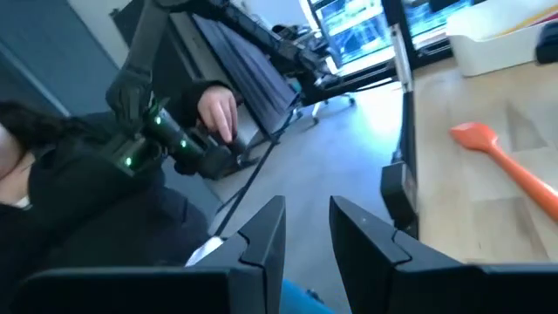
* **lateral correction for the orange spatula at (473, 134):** Right
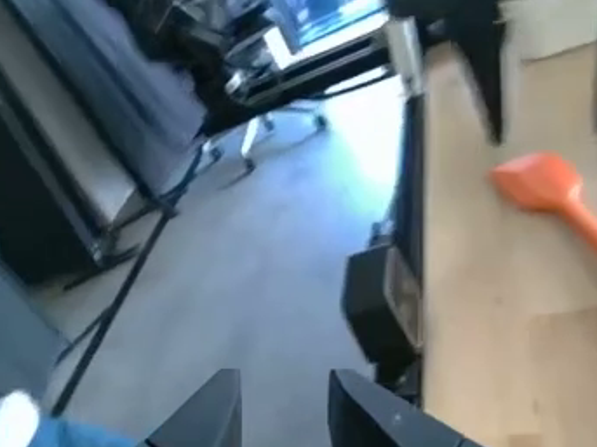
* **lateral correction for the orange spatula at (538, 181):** Right
